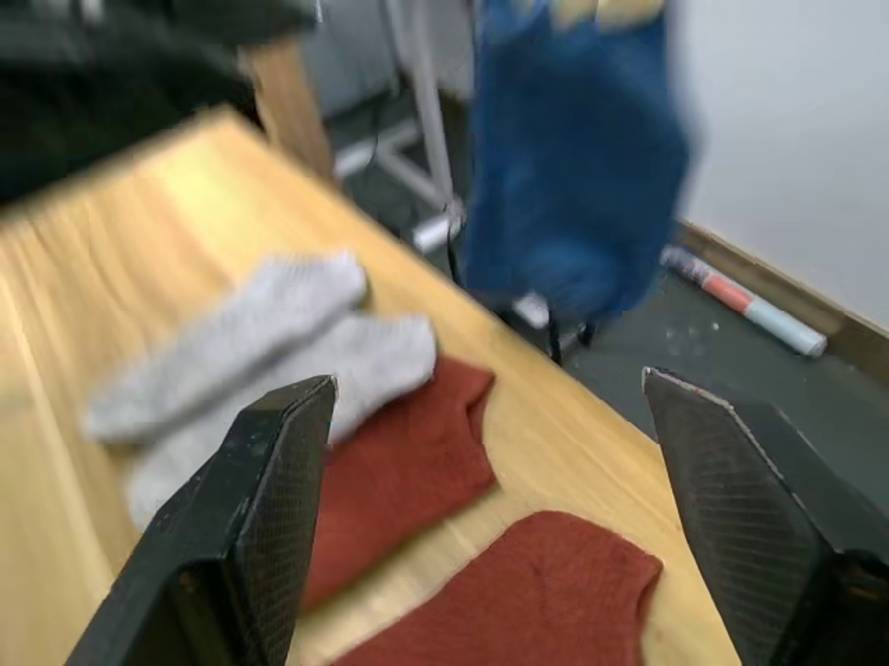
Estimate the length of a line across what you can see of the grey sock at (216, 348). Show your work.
Physical span ≈ 19.1 cm
Opposite edges: (91, 436), (351, 254)
Apparent span = √((351 − 91)² + (436 − 254)²) = 317 px
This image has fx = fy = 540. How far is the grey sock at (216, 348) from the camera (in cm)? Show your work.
Depth = focal length × physical span ÷ apparent span = 540 × 19.1 ÷ 317 = 32.5 cm
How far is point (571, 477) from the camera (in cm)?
26.4
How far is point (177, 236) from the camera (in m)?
0.448
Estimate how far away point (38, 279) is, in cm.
44.1
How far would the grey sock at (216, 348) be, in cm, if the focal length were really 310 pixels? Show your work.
Depth = focal length × physical span ÷ apparent span = 310 × 19.1 ÷ 317 = 18.7 cm
